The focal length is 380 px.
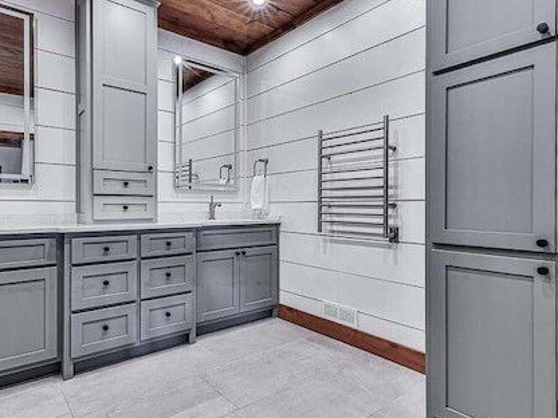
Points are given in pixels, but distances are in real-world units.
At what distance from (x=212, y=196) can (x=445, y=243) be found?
7.20 ft

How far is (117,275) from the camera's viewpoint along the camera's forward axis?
2355mm

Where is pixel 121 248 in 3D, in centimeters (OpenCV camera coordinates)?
(-100, 25, 237)

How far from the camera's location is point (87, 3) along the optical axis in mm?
2363

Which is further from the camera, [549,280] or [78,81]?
[78,81]

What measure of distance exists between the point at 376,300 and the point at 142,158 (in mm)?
1879

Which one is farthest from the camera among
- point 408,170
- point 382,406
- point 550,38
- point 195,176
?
point 195,176

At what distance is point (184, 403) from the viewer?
196 cm

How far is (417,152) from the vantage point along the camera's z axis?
94.8 inches

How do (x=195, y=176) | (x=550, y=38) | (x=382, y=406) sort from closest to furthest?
(x=550, y=38) → (x=382, y=406) → (x=195, y=176)

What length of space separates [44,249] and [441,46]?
2262 millimetres

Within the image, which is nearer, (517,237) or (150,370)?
(517,237)

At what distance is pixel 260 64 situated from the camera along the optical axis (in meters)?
3.54

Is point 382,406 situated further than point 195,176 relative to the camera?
No

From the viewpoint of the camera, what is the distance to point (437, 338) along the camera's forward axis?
172 centimetres

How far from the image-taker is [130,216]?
8.60 feet

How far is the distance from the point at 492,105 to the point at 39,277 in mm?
2370

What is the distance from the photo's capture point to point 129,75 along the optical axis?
2552 millimetres

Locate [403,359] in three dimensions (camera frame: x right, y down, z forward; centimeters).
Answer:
(75, 93, 250)

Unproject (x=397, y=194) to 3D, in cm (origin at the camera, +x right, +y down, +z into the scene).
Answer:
(74, -10, 252)

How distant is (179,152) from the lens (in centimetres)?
320

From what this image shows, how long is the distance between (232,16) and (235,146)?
1.12 meters

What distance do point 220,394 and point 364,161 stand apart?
1713 mm
